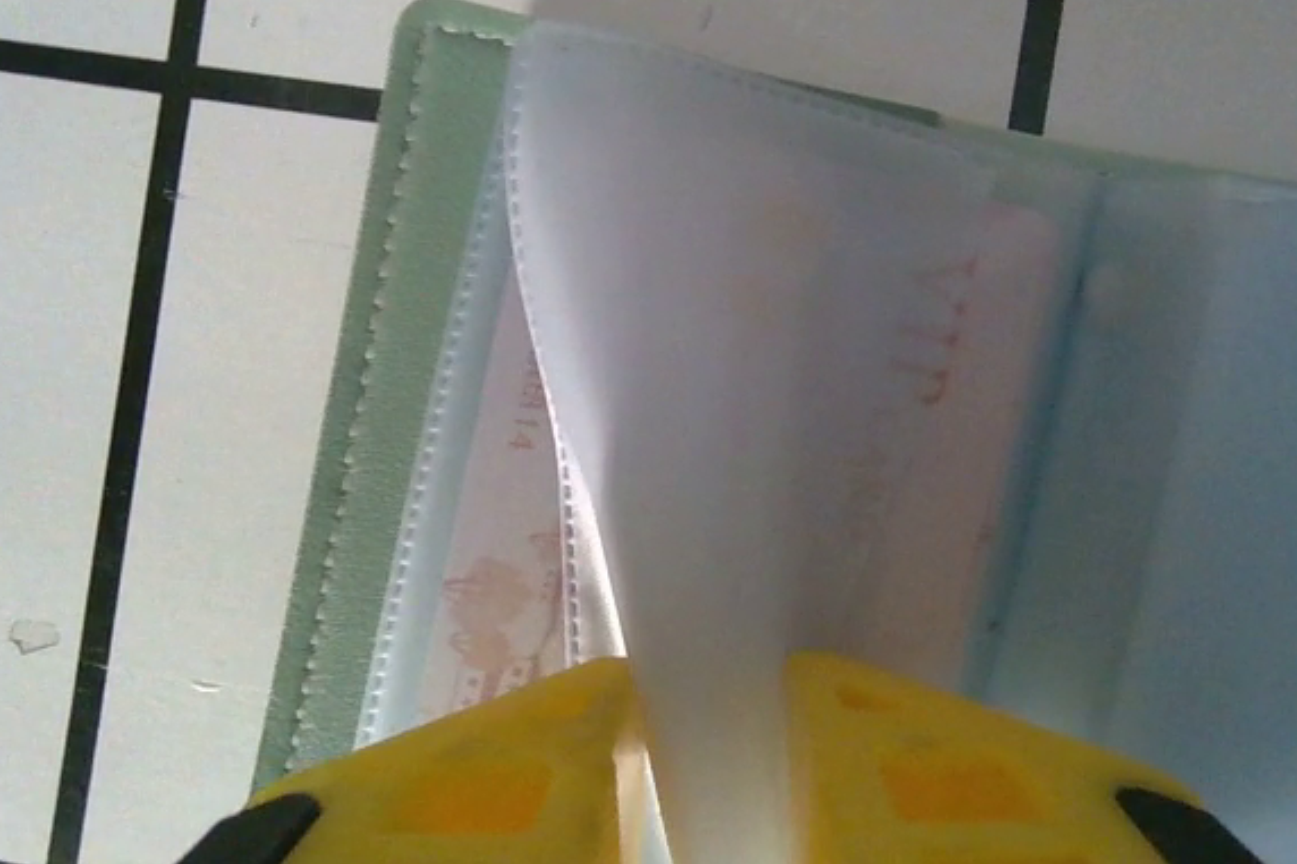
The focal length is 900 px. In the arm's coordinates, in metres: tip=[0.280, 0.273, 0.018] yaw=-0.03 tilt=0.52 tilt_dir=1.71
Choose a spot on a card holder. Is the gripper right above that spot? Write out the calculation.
Card holder: pixel (366, 454)
Where the gripper would land: (710, 705)
Offset right in the picture: about -0.042 m
Offset up in the picture: about 0.026 m
Picture right, in the arm's axes = (cos(yaw), sin(yaw)) = (cos(-0.03), sin(-0.03)) = (1.000, -0.030)
Picture up, in the arm's axes = (-sin(yaw), cos(yaw)) = (0.030, 1.000)
Move = offset right * picture right + offset up * picture up = -0.042 * (1.000, -0.030) + 0.026 * (0.030, 1.000) = (-0.041, 0.027) m
Goal = tip + move = (0.280, 0.273) + (-0.041, 0.027) = (0.239, 0.300) m
Length of the move = sqrt((-0.041)^2 + 0.027^2) = 0.049 m
Lined up (within 0.02 m)? 0.049 >= 0.02, so no
